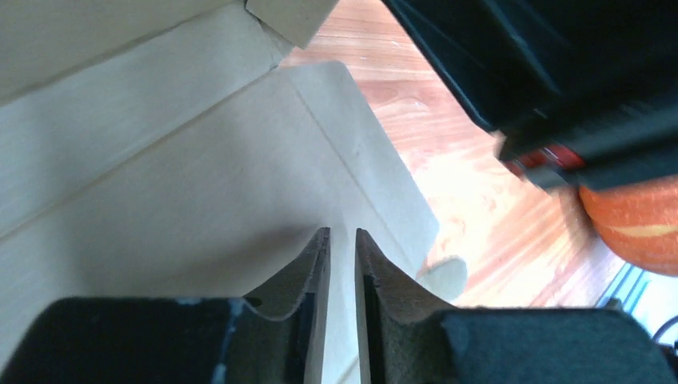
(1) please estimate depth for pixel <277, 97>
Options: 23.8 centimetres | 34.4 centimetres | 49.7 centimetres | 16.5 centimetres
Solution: 16.5 centimetres
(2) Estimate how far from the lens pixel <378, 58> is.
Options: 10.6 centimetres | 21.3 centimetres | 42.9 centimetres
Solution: 21.3 centimetres
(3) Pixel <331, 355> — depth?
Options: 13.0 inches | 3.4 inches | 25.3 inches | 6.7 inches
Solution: 6.7 inches
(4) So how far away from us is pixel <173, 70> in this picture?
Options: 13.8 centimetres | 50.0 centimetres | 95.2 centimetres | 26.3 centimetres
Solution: 13.8 centimetres
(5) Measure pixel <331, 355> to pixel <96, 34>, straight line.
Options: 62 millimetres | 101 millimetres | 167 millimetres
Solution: 167 millimetres
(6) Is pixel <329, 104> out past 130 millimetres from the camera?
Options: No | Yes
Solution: Yes
